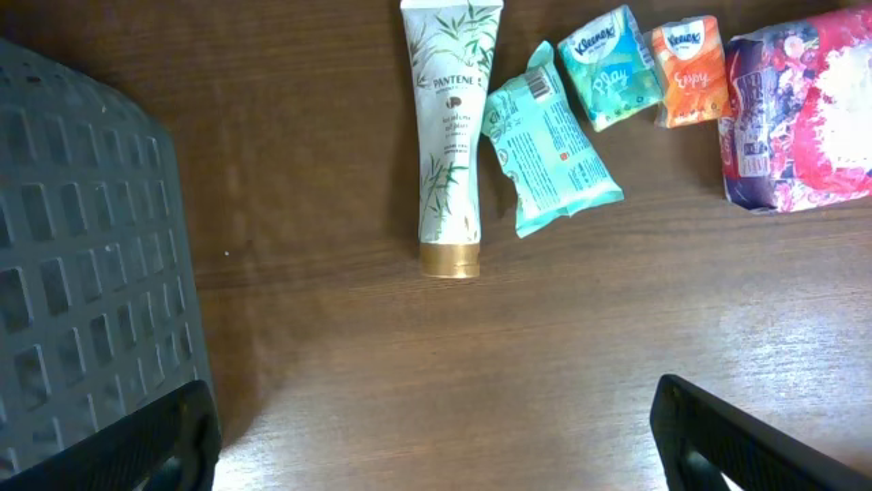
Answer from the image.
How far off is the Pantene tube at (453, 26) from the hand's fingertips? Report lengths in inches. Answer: 12.0 in
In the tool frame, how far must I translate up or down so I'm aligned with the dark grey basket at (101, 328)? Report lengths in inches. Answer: 3.0 in down
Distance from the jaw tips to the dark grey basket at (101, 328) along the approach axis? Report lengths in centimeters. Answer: 12.7 cm
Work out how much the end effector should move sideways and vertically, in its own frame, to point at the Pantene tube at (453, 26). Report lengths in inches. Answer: 0.5 in right; 2.9 in up
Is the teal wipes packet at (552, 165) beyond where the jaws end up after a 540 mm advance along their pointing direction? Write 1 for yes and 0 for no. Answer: 0
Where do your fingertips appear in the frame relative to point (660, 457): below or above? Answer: Above
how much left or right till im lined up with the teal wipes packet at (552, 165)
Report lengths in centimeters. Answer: 8.5 cm right
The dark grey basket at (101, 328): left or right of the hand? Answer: Left
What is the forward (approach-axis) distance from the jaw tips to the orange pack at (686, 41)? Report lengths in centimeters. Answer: 29.1 cm
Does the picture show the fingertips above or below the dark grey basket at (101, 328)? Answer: Below
